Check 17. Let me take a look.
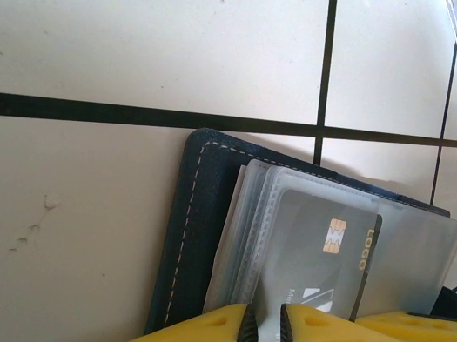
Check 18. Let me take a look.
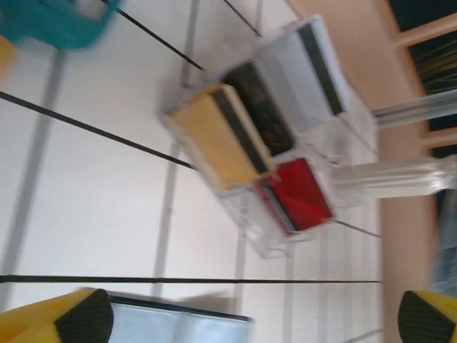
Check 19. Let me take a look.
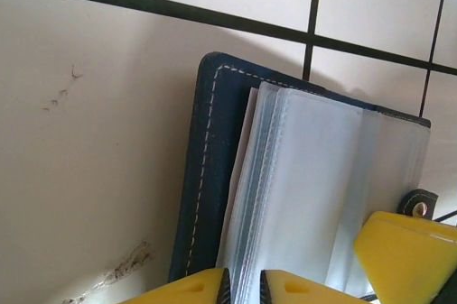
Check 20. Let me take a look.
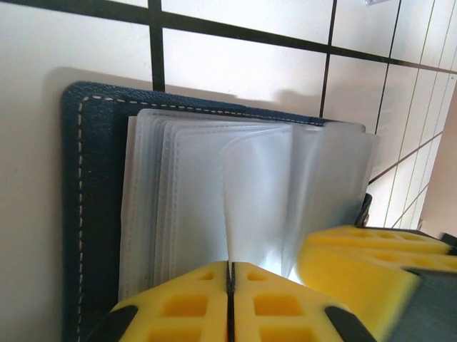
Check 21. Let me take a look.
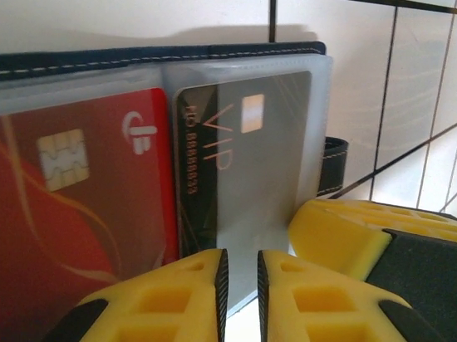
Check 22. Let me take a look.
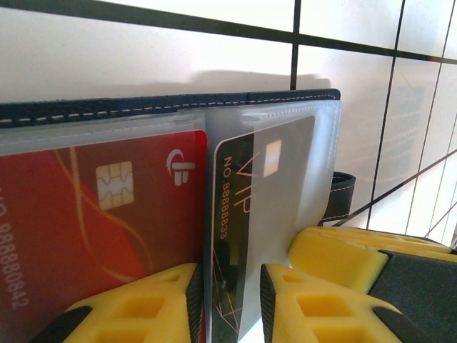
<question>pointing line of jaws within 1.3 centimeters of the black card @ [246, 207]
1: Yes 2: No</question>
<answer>2</answer>
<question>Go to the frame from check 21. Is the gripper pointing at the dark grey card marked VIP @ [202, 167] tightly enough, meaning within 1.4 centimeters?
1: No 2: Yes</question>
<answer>1</answer>
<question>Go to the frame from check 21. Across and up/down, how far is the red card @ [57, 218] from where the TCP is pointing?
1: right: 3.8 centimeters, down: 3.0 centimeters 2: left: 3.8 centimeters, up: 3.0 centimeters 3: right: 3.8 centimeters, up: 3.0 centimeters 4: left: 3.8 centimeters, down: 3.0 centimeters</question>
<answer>2</answer>
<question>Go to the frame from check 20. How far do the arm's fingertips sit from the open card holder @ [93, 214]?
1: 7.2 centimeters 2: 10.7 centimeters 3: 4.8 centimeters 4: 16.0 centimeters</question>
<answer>3</answer>
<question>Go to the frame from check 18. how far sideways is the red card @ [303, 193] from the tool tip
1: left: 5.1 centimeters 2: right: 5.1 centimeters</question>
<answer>2</answer>
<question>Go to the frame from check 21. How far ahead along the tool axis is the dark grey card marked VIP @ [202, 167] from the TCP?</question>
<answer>0.8 centimeters.</answer>
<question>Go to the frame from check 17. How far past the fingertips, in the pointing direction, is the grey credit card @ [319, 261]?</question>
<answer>1.8 centimeters.</answer>
